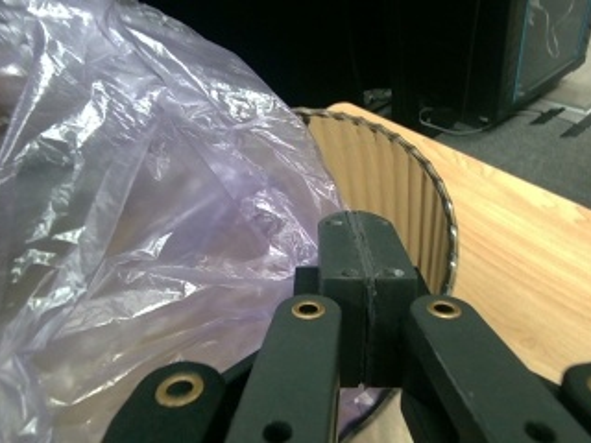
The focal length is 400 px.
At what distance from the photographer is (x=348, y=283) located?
0.080 metres

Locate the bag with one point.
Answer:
(130, 213)

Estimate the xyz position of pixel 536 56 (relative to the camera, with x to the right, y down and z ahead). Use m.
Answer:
(0.952, -0.654, 1.522)

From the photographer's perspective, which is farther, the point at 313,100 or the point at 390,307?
the point at 313,100

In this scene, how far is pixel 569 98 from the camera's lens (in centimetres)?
165.3

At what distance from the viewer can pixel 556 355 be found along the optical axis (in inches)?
13.24

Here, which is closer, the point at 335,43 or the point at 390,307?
the point at 390,307

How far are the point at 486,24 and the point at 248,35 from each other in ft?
2.597

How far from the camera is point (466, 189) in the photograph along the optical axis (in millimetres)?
508

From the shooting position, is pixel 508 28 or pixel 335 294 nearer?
pixel 335 294

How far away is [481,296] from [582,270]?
4.17 inches

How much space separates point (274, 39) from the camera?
4.461ft

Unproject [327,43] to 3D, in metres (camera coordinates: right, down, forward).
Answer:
(0.121, -0.657, 1.471)

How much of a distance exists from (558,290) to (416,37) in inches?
52.75

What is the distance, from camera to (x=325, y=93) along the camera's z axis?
1.574m

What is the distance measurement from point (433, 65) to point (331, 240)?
1.614 meters

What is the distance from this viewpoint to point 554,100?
5.480 ft

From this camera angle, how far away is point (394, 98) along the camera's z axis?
1.723 metres
